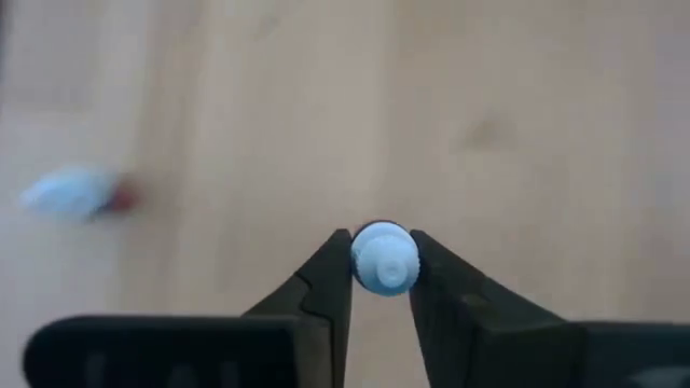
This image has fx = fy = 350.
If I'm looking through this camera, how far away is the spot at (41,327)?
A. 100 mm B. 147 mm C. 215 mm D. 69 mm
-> B
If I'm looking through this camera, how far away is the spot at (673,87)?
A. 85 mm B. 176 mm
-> B
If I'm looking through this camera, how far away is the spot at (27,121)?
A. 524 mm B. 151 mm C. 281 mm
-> B
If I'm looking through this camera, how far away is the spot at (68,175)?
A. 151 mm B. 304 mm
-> A
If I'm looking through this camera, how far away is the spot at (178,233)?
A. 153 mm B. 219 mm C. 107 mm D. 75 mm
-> A
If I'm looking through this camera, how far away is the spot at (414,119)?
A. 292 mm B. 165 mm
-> B
